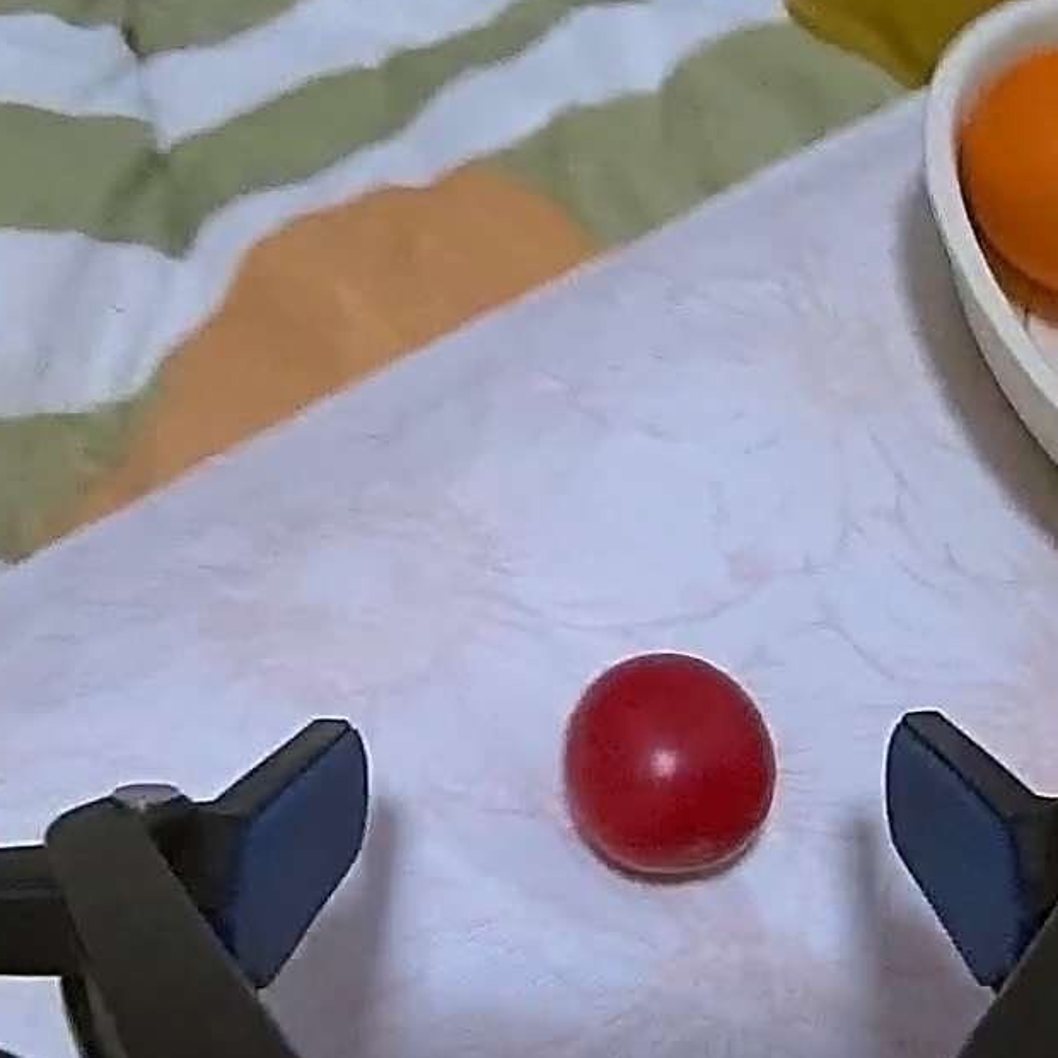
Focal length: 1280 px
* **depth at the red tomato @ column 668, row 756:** 176 mm
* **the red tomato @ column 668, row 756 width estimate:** 31 mm
